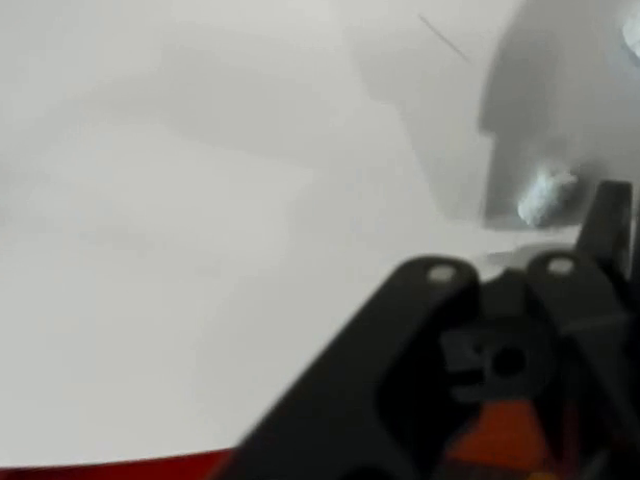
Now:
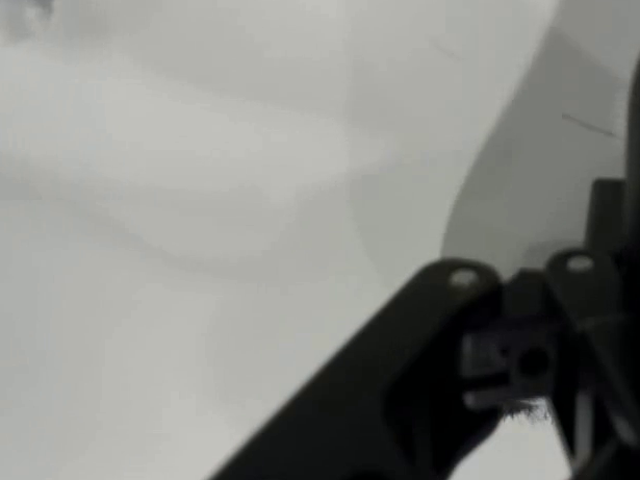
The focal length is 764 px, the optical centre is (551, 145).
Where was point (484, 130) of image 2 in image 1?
[359, 13]
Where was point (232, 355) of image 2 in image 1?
[94, 152]
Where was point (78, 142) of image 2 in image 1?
out of view
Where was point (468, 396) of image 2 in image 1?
on the gripper
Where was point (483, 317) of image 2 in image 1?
on the gripper
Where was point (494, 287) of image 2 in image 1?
on the gripper
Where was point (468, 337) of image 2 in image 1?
on the gripper
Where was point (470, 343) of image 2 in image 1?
on the gripper
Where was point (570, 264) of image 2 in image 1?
on the gripper
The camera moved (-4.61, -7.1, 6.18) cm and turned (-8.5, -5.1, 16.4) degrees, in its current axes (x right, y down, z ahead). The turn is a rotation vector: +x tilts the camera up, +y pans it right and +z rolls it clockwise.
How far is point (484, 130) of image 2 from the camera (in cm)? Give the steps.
Same point in image 1: (359, 13)
Lens distortion: small
With the camera's turn undone = (359, 13) rotated by (8.5, 5.1, -16.4) degrees = (378, -50)
Shift in y = -50 - 130 = -180 px
Pixels from centre = -50 - 145 = -195 px
Depth = (focal length * move down - pixels from centre * move ahead) / shift = (764 * (-7.1) - (-195) * 6.18) / (-180) = (-5424.4 - (-1205.1)) / (-180) = -4219.3 / (-180) = 23.4 cm
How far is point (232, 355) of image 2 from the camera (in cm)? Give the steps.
Same point in image 1: (94, 152)
Lens distortion: small
With the camera's turn undone = (94, 152) rotated by (8.5, 5.1, -16.4) degrees = (186, 156)
Shift in y = 156 - 355 = -199 px
Pixels from centre = 156 - 145 = 11 px
Depth = (focal length * move down - pixels from centre * move ahead) / shift = (764 * (-7.1) - 11 * 6.18) / (-199) = (-5424.4 - 67.98) / (-199) = -5492.38 / (-199) = 27.6 cm
